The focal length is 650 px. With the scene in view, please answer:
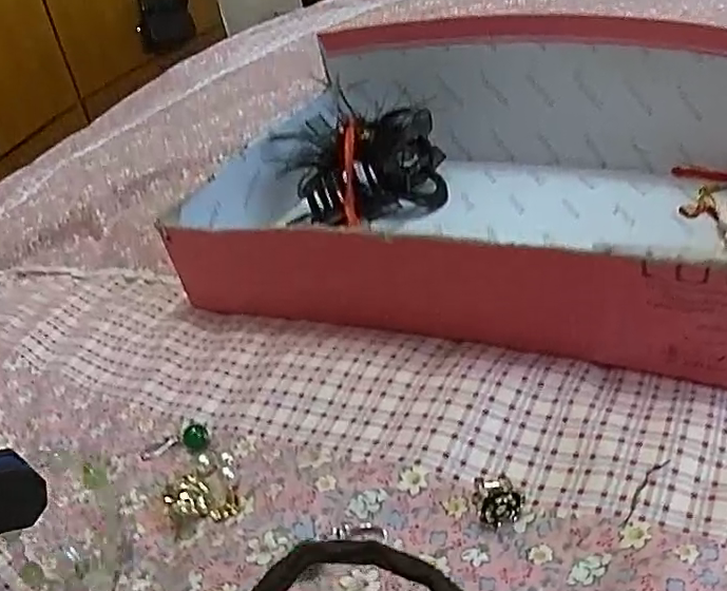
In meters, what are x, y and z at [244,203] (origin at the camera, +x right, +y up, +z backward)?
(-0.062, 0.050, -0.336)

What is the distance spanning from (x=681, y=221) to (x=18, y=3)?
6.928ft

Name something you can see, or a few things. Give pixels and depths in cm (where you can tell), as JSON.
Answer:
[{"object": "pale green bead bracelet", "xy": [77, 537]}, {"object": "red box", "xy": [515, 310], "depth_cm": 20.8}, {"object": "gold brooch", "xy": [195, 497], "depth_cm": 20.3}, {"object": "small dark ornament", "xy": [498, 500], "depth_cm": 16.7}]

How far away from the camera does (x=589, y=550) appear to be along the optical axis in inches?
5.94

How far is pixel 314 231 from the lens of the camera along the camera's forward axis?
0.231 meters

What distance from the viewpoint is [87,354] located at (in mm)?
300

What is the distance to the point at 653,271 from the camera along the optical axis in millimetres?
174

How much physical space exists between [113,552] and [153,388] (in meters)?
0.081

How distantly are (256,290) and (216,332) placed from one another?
3.1 cm

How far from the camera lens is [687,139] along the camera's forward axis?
298mm

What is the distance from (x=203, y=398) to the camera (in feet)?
0.815

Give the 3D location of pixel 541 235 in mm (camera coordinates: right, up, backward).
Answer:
(77, 28, -279)

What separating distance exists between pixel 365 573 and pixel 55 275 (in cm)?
32.5

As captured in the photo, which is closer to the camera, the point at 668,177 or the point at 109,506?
the point at 109,506

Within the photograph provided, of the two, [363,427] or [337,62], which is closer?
[363,427]

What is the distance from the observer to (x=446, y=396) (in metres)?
0.207

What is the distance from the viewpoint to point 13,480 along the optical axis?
151 mm

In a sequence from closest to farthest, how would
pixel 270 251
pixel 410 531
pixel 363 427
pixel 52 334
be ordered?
pixel 410 531, pixel 363 427, pixel 270 251, pixel 52 334
